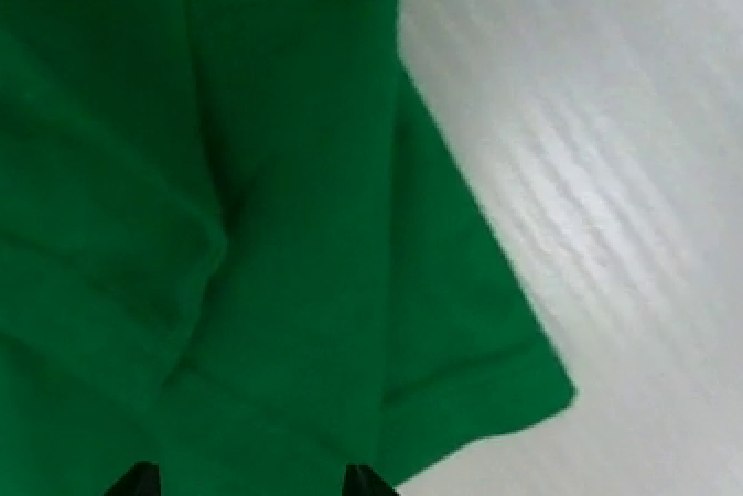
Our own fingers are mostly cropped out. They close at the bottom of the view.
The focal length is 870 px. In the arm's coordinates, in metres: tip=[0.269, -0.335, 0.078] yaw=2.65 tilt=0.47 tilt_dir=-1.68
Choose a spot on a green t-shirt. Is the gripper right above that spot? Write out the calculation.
Green t-shirt: at (78, 113)
Where the gripper would land: (300, 344)
Error right in the image ≈ -0.048 m
Error up in the image ≈ 0.052 m
Image right, in the arm's axes = (cos(yaw), sin(yaw)) = (cos(2.65), sin(2.65)) = (-0.882, 0.472)
Image up, in the arm's axes = (-sin(yaw), cos(yaw)) = (-0.472, -0.882)
Move = error right * image right + error up * image up = -0.048 * (-0.882, 0.472) + 0.052 * (-0.472, -0.882) = (0.018, -0.069) m
Target = tip + move = (0.269, -0.335) + (0.018, -0.069) = (0.287, -0.404) m
Distance to move = sqrt(0.018^2 + (-0.069)^2) = 0.071 m
Lined up (within 0.02 m)? 0.071 >= 0.02, so no
